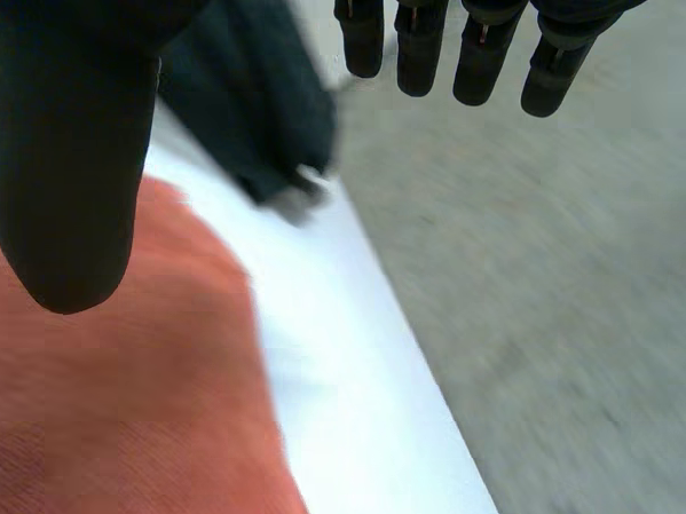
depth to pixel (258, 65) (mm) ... 424
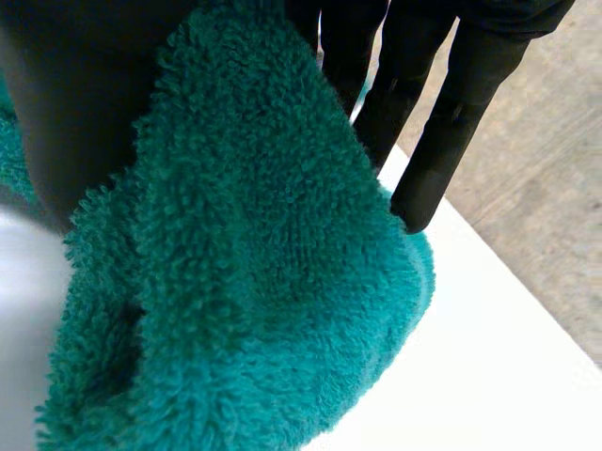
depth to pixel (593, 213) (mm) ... 536
